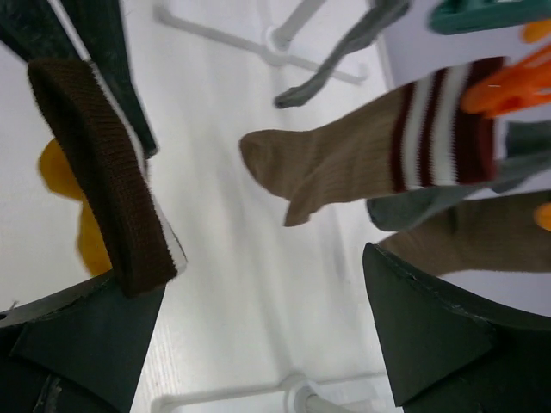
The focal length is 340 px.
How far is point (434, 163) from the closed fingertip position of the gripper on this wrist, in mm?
103

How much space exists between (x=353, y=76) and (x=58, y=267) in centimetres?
55.9

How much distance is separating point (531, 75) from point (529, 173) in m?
0.16

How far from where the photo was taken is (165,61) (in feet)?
1.52

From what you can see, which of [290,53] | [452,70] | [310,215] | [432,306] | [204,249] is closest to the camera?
[432,306]

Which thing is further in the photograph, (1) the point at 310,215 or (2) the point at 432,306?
(1) the point at 310,215

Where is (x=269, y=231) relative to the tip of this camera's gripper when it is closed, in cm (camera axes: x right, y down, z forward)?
(-0.7, 1.4, 34.7)

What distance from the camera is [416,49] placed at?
64.7 cm

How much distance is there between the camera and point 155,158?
43.5cm

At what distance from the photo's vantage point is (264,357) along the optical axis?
0.46 metres

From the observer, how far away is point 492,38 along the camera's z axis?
1.734 ft

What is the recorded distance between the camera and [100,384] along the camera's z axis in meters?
0.09

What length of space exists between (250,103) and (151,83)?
5.67 inches

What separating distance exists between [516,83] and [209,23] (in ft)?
1.50

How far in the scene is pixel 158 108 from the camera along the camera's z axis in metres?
0.45

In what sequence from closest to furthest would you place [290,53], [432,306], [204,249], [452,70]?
1. [432,306]
2. [452,70]
3. [204,249]
4. [290,53]

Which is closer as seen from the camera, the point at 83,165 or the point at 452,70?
the point at 83,165

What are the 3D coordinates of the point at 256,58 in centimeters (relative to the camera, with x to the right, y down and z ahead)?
(-3.4, -24.0, 53.8)

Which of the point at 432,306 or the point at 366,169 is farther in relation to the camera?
the point at 366,169

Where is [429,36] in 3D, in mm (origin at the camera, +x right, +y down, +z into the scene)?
(281, -318, 622)

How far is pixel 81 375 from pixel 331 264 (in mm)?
478

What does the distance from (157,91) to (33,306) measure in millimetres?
422

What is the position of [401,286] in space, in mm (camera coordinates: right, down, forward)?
(38, 24, 104)

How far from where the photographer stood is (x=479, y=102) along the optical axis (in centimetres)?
16.1

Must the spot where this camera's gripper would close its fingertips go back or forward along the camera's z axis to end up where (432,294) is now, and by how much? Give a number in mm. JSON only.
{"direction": "back", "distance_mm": 61}

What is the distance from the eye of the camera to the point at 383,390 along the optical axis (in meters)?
0.52

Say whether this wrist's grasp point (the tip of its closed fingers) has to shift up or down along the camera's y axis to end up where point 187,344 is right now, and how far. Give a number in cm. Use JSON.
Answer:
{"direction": "down", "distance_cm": 14.8}
